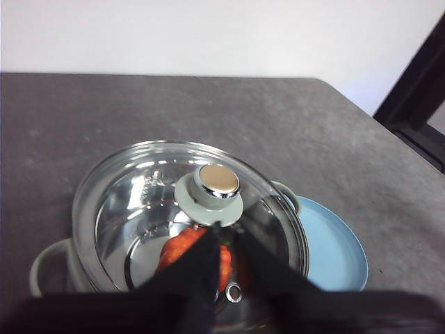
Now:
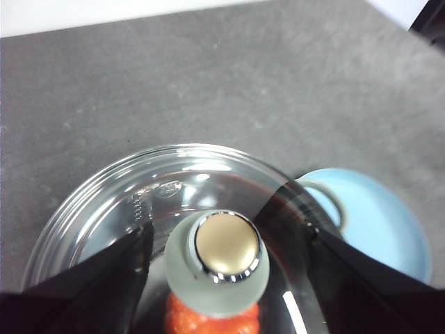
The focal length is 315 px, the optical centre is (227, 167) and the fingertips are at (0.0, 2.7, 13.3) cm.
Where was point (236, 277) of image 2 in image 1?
[224, 196]
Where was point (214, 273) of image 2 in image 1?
[210, 191]
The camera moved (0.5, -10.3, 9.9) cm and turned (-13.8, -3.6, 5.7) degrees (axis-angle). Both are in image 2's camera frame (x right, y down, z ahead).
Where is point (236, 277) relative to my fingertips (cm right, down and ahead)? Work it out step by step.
In image 1: (224, 196)
Lens distortion: small
Without the rotation = (224, 196) rotated by (13.8, 3.6, -5.7) degrees = (243, 119)
Disparity in y = 119 - 277 = -158 px
Pixels from centre = 119 - 167 = -48 px
Depth = (focal length × move down - pixels from centre × move ahead) / disparity = (315 × (-10.3) - (-48) × 9.9) / (-158) = (-3244.5 - (-475.2)) / (-158) = -2769.3 / (-158) = 17.5 cm
Right of the camera = (x - centre x) × depth / focal length = (236 - 227) × 17.5 / 315 = 0.5 cm
Down from the camera = (y - centre y) × depth / focal length = (277 - 167) × 17.5 / 315 = 6.1 cm
From the fingertips = (right, down, depth) - fingertips = (0.5, 6.1, 17.5) - (0.0, 2.7, 13.3) = (0.5, 3.4, 4.2) cm
Would closing now pinch that exact spot? no
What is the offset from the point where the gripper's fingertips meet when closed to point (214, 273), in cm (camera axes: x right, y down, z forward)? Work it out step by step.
In image 1: (210, 191)
Lens distortion: small
Without the rotation = (210, 191) rotated by (13.8, 3.6, -5.7) degrees = (228, 115)
Disparity in y = 115 - 273 = -158 px
Pixels from centre = 115 - 167 = -52 px
Depth = (focal length × move down - pixels from centre × move ahead) / disparity = (315 × (-10.3) - (-52) × 9.9) / (-158) = (-3244.5 - (-514.8)) / (-158) = -2729.7 / (-158) = 17.3 cm
Right of the camera = (x - centre x) × depth / focal length = (214 - 227) × 17.3 / 315 = -0.7 cm
Down from the camera = (y - centre y) × depth / focal length = (273 - 167) × 17.3 / 315 = 5.8 cm
From the fingertips = (right, down, depth) - fingertips = (-0.7, 5.8, 17.3) - (0.0, 2.7, 13.3) = (-0.7, 3.1, 4.0) cm
Would closing now pinch that exact spot? no
